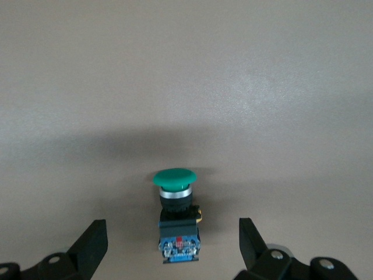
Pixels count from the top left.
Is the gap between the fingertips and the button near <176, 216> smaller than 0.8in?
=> No
